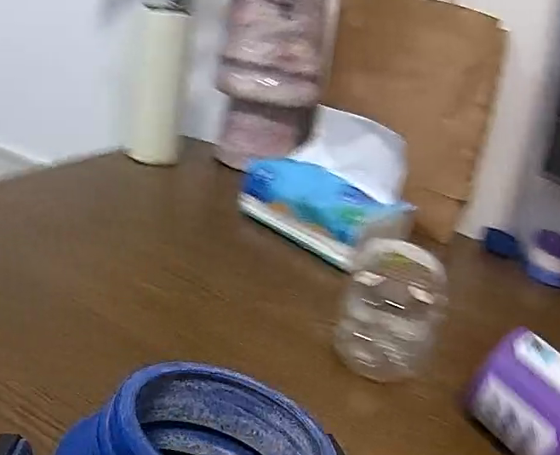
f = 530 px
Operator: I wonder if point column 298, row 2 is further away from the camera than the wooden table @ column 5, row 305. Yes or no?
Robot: yes
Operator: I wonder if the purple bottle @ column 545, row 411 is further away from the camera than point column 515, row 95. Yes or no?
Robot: no
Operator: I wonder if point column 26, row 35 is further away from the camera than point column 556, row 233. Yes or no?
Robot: yes
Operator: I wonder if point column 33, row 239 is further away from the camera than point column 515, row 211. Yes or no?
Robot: no
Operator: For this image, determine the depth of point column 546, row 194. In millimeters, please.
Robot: 581
